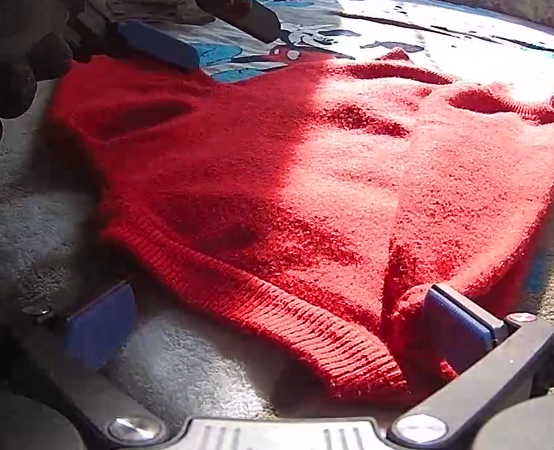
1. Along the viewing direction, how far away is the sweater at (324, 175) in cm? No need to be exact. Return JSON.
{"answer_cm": 25}
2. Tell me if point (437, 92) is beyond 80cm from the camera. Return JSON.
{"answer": false}
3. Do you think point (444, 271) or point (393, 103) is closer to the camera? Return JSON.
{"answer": "point (444, 271)"}
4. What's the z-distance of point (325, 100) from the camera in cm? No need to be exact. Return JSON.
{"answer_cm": 33}
